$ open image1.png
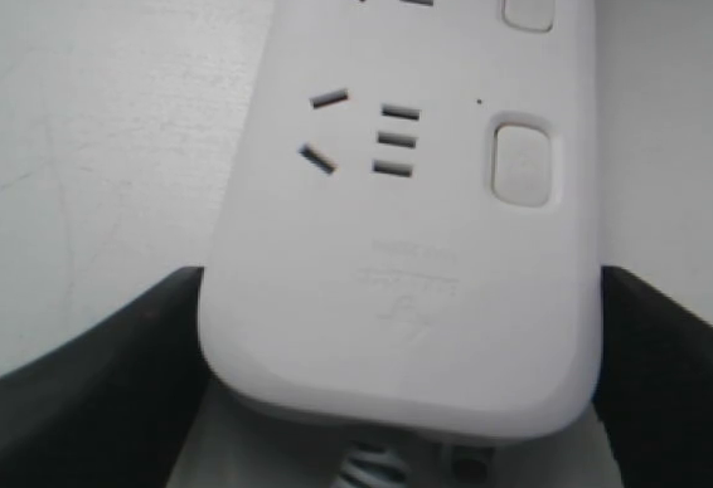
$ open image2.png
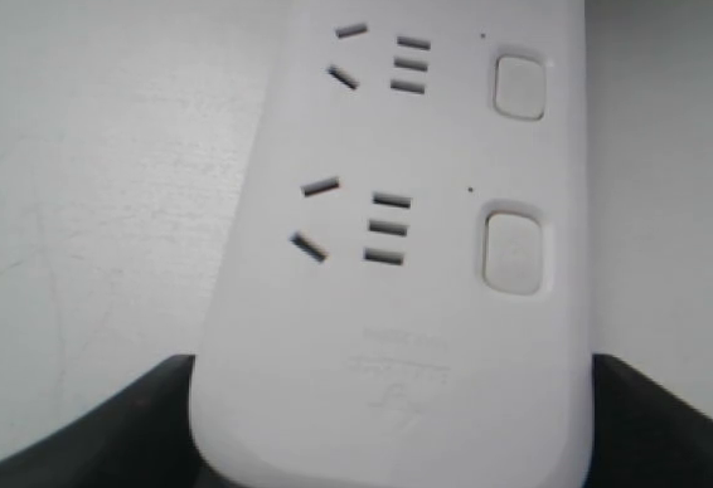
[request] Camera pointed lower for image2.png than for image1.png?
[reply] No.
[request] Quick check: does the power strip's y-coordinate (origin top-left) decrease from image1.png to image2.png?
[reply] No.
